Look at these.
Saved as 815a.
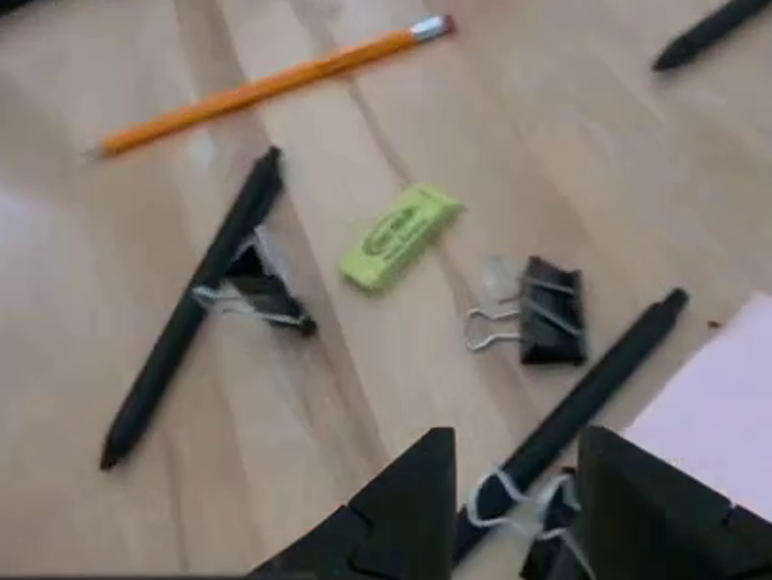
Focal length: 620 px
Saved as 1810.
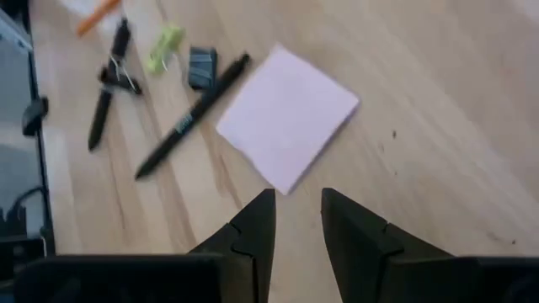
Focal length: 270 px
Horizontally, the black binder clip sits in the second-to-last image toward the right.
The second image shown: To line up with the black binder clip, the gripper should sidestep left.
